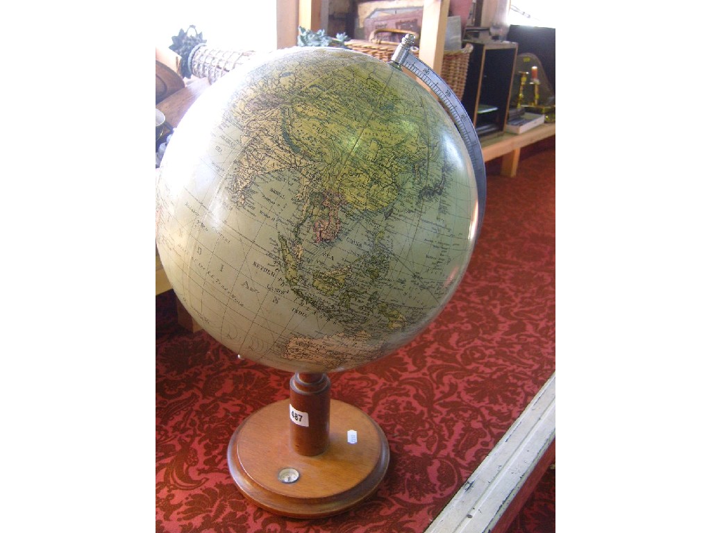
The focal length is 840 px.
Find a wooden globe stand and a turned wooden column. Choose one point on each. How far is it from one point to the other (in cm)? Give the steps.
Wooden globe stand: pixel (308, 452), depth ≈ 108.6 cm
Turned wooden column: pixel (309, 413), depth ≈ 105.4 cm
Difference in the image plane ≈ 5.7 cm
Depth difference = 108.6 − 105.4 = 3.2 cm
Total distance = √(difference in the image plane² + depth difference²) = √(5.7² + 3.2²) = 6.5 cm
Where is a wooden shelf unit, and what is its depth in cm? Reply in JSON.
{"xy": [489, 85], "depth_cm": 223.5}
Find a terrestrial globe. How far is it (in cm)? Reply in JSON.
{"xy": [316, 249], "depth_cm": 82.4}
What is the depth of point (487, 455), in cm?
116.8
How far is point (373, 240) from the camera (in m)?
0.83
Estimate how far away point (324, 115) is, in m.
0.83
